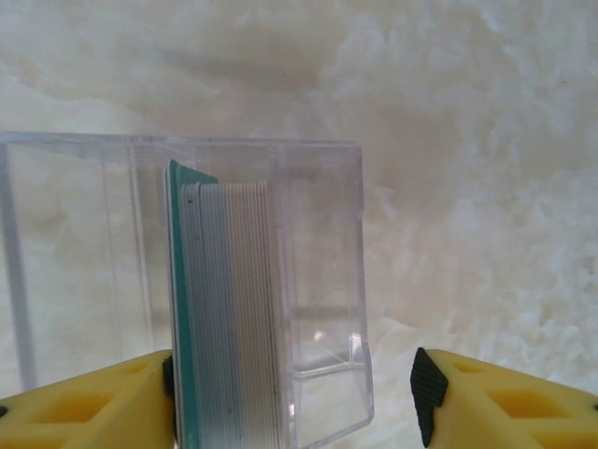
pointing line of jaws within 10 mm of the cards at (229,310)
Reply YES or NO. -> NO
